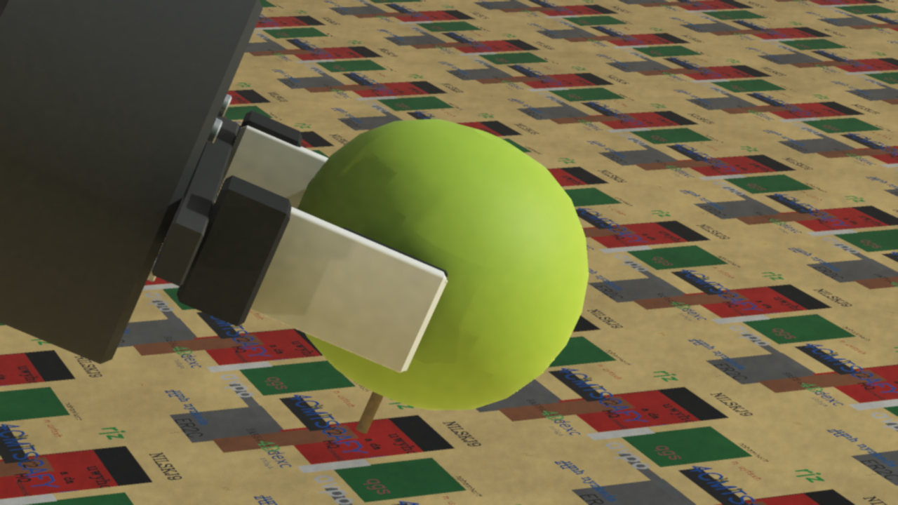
[request] Any idea how far the surface at (378, 226) is from the surface at (642, 239)? I need it in meters. Just the number.
[reply] 1.23
[request] Any idea how far the surface at (530, 151) is from the surface at (251, 315)? I need it in meters. Just the number.
[reply] 0.50
[request] Any idea how far the surface at (522, 346) is from the surface at (854, 94)? I need it in meters. Just the number.
[reply] 1.76
[request] Need to know the nearer one: the surface at (378, 226) or the surface at (530, 151).
[reply] surface at (378, 226)
